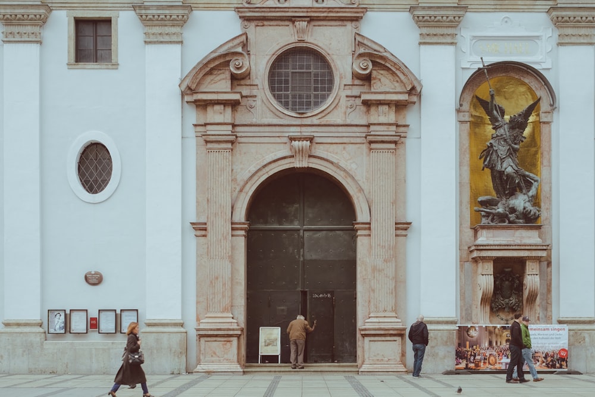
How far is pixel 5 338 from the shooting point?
82.3 ft

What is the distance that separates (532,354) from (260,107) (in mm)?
9400

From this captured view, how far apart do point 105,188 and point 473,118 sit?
990cm

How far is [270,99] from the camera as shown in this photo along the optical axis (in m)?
25.7

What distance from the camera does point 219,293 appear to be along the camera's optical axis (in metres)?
25.1

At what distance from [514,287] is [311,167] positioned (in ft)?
20.2

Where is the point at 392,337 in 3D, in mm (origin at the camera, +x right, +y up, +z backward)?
(2430, -3550, -25000)

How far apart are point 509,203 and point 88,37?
11963mm

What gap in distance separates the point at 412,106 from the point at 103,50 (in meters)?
8.36

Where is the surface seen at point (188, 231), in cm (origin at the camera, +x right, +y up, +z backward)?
(-284, -87, -2552)

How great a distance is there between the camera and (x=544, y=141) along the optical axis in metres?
25.7

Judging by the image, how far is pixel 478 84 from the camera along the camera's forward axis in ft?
84.8

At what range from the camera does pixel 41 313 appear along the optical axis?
83.1 feet

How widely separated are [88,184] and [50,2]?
4.91 metres

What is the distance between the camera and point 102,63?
1014 inches

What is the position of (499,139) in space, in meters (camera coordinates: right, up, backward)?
(5.29, 1.54, -25.58)

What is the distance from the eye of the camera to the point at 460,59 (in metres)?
25.8

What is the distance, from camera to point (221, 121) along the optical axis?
25.4 metres
